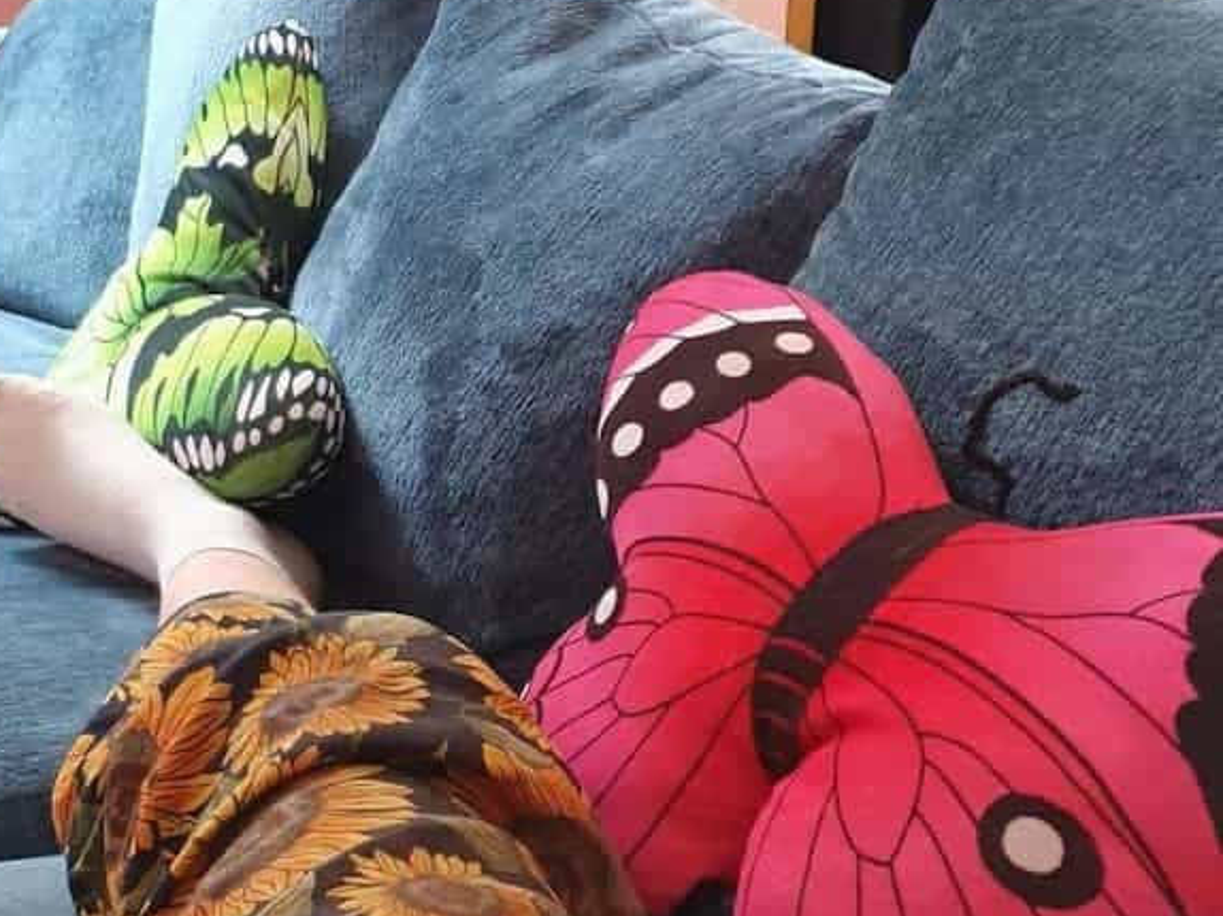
When you look at this picture and think about how far things are from the camera, which would you say is nearer, point column 655, row 493 or point column 397, row 339?
Point column 655, row 493
When you look at this picture and think about how far things are from the camera, which would you say is nearer, point column 591, row 280 or the green butterfly pillow at column 205, row 305?
Point column 591, row 280
Find the distance between the grey textured cushion at column 544, row 256 and the green butterfly pillow at column 205, row 305.
0.41 m
What depth would a depth sensor at the camera report for the grey textured cushion at column 544, row 256?
2.15 m
depth of point column 459, row 243
2.22 m
